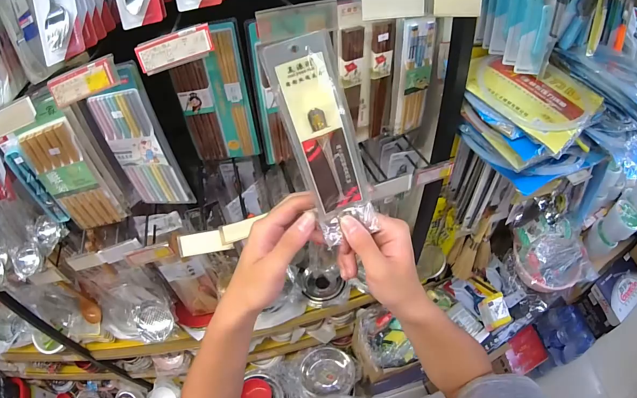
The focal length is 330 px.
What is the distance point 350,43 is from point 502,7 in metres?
0.327

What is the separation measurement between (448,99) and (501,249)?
0.886m

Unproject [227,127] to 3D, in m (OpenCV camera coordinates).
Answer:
(-0.179, -0.140, 0.626)

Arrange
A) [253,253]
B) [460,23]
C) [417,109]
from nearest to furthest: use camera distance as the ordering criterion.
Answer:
1. [253,253]
2. [460,23]
3. [417,109]

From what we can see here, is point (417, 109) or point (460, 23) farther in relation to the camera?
point (417, 109)

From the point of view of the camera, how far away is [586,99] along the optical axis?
47.4 cm

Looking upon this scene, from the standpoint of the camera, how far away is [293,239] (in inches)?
11.64

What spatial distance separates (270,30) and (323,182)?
29.6cm

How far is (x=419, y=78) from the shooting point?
570mm

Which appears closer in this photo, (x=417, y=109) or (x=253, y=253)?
(x=253, y=253)

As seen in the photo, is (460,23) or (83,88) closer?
(83,88)

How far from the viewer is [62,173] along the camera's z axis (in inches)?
17.26

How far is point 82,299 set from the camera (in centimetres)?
78.8

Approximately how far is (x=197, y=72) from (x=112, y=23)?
18.8 centimetres

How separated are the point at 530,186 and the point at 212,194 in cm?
69.1

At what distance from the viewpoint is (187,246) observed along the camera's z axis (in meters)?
0.551

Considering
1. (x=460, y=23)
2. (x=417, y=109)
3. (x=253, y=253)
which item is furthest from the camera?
(x=417, y=109)

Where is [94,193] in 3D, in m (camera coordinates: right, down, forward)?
(-0.399, -0.002, 0.496)

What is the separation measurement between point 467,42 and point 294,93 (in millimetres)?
376

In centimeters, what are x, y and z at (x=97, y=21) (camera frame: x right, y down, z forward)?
(-28.0, -21.9, 30.4)

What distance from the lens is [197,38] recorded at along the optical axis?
1.093 ft

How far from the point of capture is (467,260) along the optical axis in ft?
3.347

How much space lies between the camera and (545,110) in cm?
47.3
